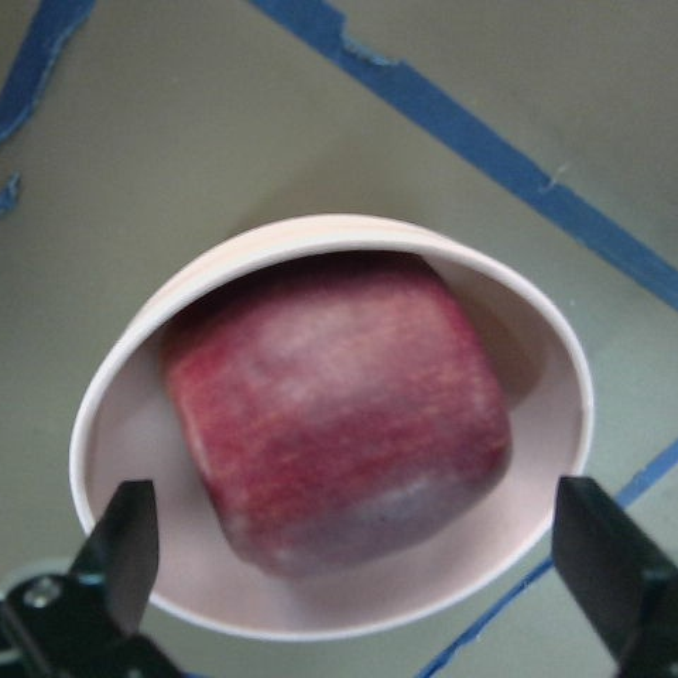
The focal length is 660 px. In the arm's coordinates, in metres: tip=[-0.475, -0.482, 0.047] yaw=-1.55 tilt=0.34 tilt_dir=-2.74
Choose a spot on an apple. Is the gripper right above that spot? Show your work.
Apple: pixel (336, 394)
Going straight down, the gripper lands at: (352, 497)
Offset right in the picture ≈ -0.004 m
Offset up in the picture ≈ 0.033 m
Picture right, in the arm's axes = (cos(yaw), sin(yaw)) = (cos(-1.55), sin(-1.55)) = (0.021, -1.000)
Picture up, in the arm's axes = (-sin(yaw), cos(yaw)) = (1.000, 0.021)
Move = offset right × picture right + offset up × picture up = -0.004 × (0.021, -1.000) + 0.033 × (1.000, 0.021) = (0.033, 0.005) m
Target = tip + move = (-0.475, -0.482) + (0.033, 0.005) = (-0.442, -0.477) m
Length of the move = √(0.033² + 0.005²) = 0.033 m
Lined up (within 0.02 m)? 0.033 ≥ 0.02, so no
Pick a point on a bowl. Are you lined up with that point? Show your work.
Bowl: pixel (126, 437)
Going straight down, the gripper lands at: (352, 497)
Offset right in the picture ≈ -0.055 m
Offset up in the picture ≈ 0.008 m
Picture right, in the arm's axes = (cos(yaw), sin(yaw)) = (cos(-1.55), sin(-1.55)) = (0.021, -1.000)
Picture up, in the arm's axes = (-sin(yaw), cos(yaw)) = (1.000, 0.021)
Move = offset right × picture right + offset up × picture up = -0.055 × (0.021, -1.000) + 0.008 × (1.000, 0.021) = (0.007, 0.055) m
Target = tip + move = (-0.475, -0.482) + (0.007, 0.055) = (-0.468, -0.427) m
Length of the move = √(0.007² + 0.055²) = 0.055 m
Lined up (within 0.02 m)? 0.055 ≥ 0.02, so no
